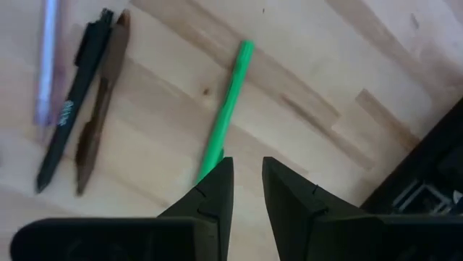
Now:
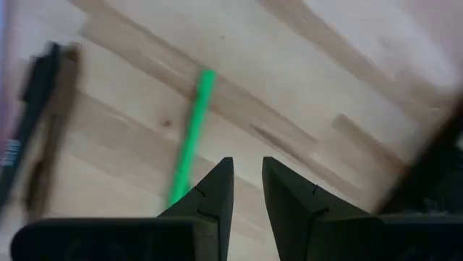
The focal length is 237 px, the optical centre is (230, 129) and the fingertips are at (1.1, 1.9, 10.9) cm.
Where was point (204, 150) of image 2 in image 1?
[236, 118]
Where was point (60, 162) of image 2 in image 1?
[108, 125]
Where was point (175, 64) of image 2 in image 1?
[217, 35]
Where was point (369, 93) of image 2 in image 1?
[392, 71]
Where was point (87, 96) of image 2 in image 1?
[135, 63]
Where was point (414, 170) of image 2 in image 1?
[424, 144]
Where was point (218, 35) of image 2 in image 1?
[260, 8]
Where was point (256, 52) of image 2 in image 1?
[292, 27]
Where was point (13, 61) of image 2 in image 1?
[69, 26]
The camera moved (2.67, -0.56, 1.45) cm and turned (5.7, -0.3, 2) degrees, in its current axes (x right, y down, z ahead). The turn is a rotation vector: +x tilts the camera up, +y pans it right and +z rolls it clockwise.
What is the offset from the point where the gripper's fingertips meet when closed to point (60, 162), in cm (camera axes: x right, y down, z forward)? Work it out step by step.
Same point in image 1: (108, 125)
Lens distortion: small
With the camera's turn undone = (108, 125) rotated by (-5.7, 0.3, -2) degrees = (109, 153)
Shift in x = 109 - 60 = 49 px
Pixels from centre = 109 - 230 = -121 px
Depth = (focal length * move right - pixels from centre * move ahead) / shift = (237 * 2.67 - (-121) * 1.45) / 49 = (632.79 - (-175.45)) / 49 = 808.24 / 49 = 16.5 cm
Right of the camera ~ -12.0 cm
Down from the camera ~ 2.3 cm
From the fingertips = (right, down, depth) - fingertips = (-12.0, 2.3, 16.5) - (1.1, 1.9, 10.9) = (-13.1, 0.4, 5.6) cm
Is that point where the fingertips would close? no
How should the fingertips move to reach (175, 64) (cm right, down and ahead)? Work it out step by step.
Same point in image 1: (217, 35)
Lens distortion: small
With the camera's turn undone = (217, 35) rotated by (-5.7, 0.3, -2) degrees = (216, 62)
Shift in x = 216 - 175 = 41 px
Pixels from centre = 216 - 230 = -14 px
Depth = (focal length * move right - pixels from centre * move ahead) / shift = (237 * 2.67 - (-14) * 1.45) / 41 = (632.79 - (-20.3)) / 41 = 653.09 / 41 = 15.9 cm
Right of the camera = (x - centre x) * depth / focal length = (175 - 230) * 15.9 / 237 = -3.7 cm
Down from the camera = (y - centre y) * depth / focal length = (64 - 129) * 15.9 / 237 = -4.4 cm
From the fingertips = (right, down, depth) - fingertips = (-3.7, -4.4, 15.9) - (1.1, 1.9, 10.9) = (-4.8, -6.3, 5.0) cm
Is that point where the fingertips would close? no
